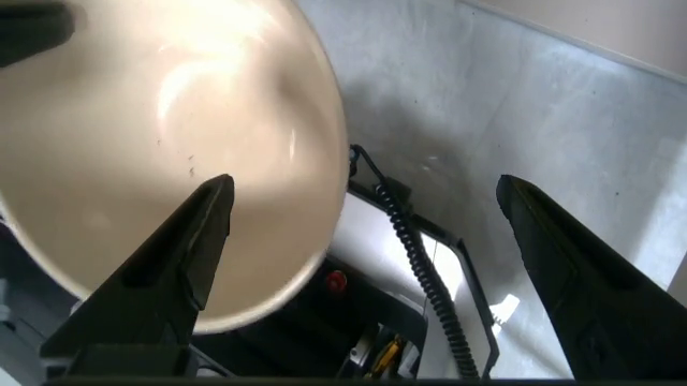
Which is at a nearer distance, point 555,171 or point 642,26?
point 642,26

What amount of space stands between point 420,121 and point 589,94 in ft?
0.852

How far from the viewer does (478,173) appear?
62.4 cm

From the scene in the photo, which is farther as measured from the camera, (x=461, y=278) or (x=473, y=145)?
(x=473, y=145)

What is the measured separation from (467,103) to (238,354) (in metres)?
0.529

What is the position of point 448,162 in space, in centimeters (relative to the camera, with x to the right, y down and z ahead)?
(19.0, -5.5, 63.9)

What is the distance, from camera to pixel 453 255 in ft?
1.270

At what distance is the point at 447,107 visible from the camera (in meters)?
0.620

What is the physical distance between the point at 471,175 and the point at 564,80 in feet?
0.657

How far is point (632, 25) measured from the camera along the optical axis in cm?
41.8

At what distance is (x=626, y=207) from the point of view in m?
0.545

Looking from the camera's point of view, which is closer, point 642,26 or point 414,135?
point 642,26

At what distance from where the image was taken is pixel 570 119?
551 mm

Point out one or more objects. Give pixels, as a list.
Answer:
- bowl (151, 129)

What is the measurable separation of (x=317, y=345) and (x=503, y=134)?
1.485ft

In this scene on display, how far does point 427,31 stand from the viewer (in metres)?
0.595

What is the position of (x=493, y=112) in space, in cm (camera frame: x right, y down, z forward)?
(25.3, -13.7, 59.3)

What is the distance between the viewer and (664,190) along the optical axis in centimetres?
52.3
